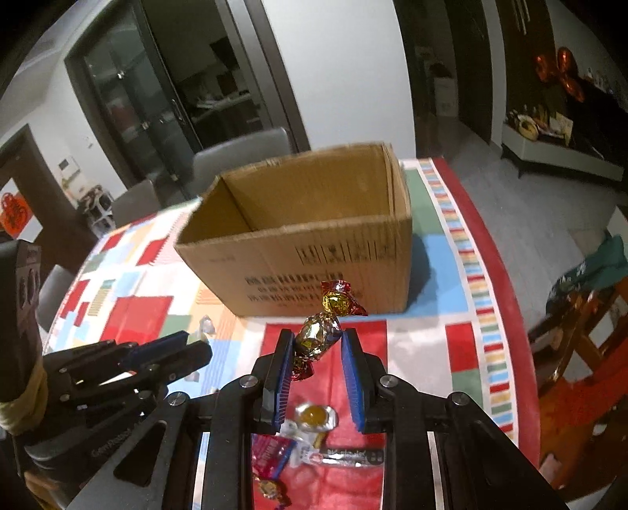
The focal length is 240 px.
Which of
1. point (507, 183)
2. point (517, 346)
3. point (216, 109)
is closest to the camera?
point (517, 346)

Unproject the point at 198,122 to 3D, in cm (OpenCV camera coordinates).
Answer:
(-159.1, -195.7, 248.7)

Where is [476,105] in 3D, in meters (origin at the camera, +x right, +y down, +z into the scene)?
(1.800, -1.867, 1.814)

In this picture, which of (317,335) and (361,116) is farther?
(361,116)

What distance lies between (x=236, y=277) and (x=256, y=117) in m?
3.406

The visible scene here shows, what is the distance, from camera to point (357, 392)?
0.251 ft

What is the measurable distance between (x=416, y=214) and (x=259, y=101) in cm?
143.2

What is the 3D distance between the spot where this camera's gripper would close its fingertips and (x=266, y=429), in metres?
0.068

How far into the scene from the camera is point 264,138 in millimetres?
598

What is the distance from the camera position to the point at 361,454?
7.08 inches

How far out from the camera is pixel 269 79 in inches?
40.03

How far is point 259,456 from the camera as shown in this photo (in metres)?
0.193

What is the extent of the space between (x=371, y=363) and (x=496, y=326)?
241 millimetres

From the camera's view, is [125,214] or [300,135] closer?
[125,214]

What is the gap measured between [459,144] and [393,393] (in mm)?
2718

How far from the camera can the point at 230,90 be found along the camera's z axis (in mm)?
2786

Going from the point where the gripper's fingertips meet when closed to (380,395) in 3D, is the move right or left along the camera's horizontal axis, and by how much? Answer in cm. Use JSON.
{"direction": "right", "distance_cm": 2.1}

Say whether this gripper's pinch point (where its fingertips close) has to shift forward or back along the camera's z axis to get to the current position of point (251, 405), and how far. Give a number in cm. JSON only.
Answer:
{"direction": "back", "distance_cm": 5.8}

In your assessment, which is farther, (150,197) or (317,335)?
(150,197)

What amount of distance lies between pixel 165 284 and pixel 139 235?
0.377m

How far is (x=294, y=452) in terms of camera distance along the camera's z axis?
0.200m

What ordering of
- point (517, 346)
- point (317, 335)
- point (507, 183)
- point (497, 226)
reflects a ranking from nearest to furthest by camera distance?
point (317, 335)
point (517, 346)
point (497, 226)
point (507, 183)

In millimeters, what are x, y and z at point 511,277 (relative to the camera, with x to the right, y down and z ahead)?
(1021, 38, 976)

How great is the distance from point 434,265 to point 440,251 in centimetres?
2.9

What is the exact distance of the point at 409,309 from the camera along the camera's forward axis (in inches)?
11.11

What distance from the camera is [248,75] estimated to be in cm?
110.4

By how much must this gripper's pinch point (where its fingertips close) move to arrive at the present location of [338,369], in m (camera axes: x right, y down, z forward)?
(0.022, 0.076, 0.130)
